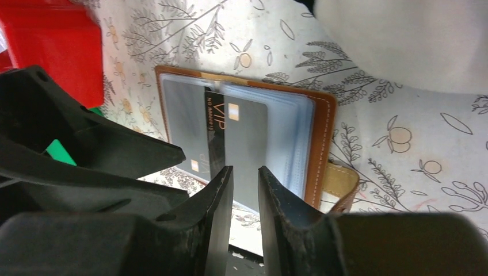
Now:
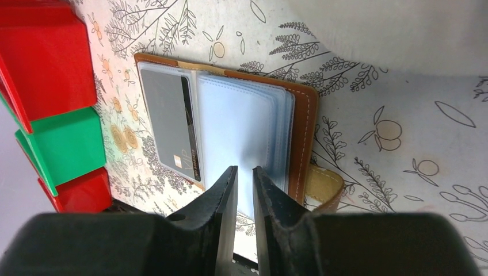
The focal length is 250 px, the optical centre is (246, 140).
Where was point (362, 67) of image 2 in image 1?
[380, 82]
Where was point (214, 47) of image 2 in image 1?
[241, 58]
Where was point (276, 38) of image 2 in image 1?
[303, 53]
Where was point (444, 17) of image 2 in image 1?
[457, 50]
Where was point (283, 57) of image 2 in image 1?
[308, 70]
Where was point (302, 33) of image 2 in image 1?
[328, 51]
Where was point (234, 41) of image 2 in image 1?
[261, 53]
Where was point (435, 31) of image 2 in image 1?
[449, 60]
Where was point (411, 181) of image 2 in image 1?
[417, 178]
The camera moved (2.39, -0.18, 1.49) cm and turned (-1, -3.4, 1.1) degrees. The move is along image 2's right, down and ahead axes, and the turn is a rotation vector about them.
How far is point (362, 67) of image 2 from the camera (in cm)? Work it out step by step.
In image 1: (380, 82)
Lens distortion: small
With the camera's turn undone = (380, 82) rotated by (1, 3.4, -1.1) degrees = (399, 72)
Shift in x = 399 - 362 = 37 px
Pixels from centre = 399 - 246 = 153 px
Depth = (focal length * move right - pixels from centre * move ahead) / shift = (250 * 2.39 - 153 * 1.49) / 37 = (597.5 - 227.97) / 37 = 369.53 / 37 = 10.0 cm
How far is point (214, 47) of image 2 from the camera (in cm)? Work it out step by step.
In image 1: (241, 58)
Lens distortion: small
With the camera's turn undone = (241, 58) rotated by (1, 3.4, -1.1) degrees = (254, 53)
Shift in x = 254 - 214 = 40 px
Pixels from centre = 254 - 246 = 8 px
Depth = (focal length * move right - pixels from centre * move ahead) / shift = (250 * 2.39 - 8 * 1.49) / 40 = (597.5 - 11.92) / 40 = 585.58 / 40 = 14.6 cm
